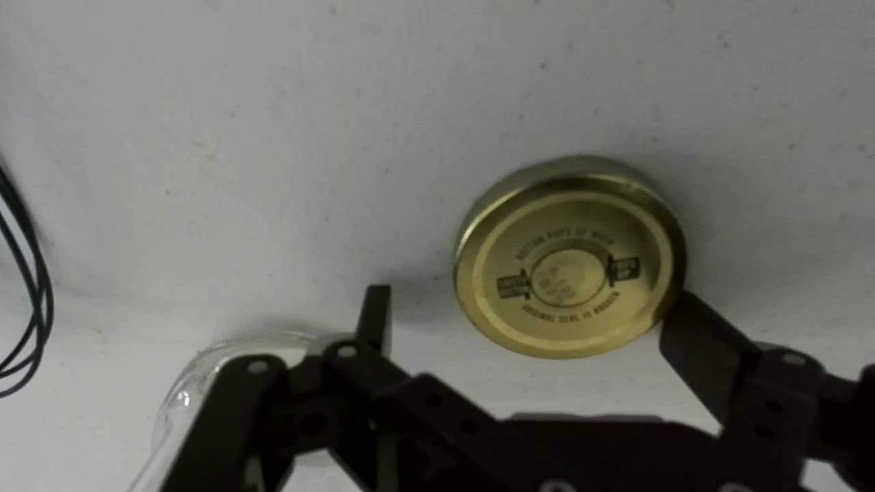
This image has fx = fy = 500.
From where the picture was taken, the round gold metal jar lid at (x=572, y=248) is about 140 millimetres away.
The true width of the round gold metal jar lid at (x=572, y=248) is 64 millimetres.
